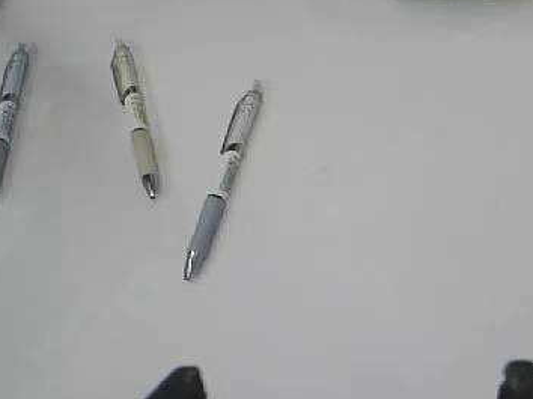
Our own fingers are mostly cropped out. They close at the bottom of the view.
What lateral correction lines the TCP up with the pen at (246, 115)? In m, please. 0.058 m left.
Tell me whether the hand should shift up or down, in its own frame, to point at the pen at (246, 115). Down.
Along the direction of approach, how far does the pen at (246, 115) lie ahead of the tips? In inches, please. 14.5 in.
